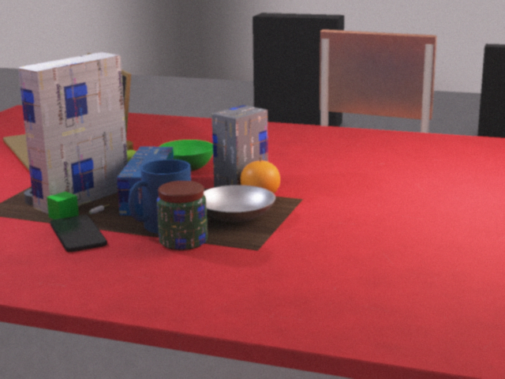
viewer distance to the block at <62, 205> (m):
1.52
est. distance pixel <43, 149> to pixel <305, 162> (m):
0.60
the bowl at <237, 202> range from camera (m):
1.58
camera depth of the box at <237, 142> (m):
1.61
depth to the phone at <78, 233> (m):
1.45
